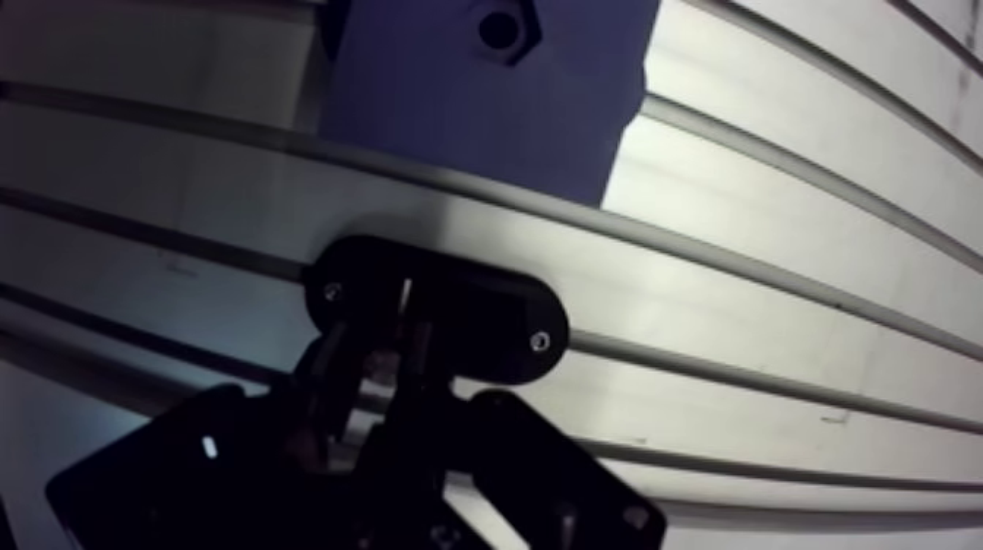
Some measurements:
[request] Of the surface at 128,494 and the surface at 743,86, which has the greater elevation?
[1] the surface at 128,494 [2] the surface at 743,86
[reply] 1
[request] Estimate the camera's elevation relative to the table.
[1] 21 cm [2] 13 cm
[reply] 1
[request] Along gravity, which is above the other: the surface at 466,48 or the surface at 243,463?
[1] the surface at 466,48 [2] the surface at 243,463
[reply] 2
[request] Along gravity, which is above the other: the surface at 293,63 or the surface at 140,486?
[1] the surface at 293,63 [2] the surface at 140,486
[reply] 2
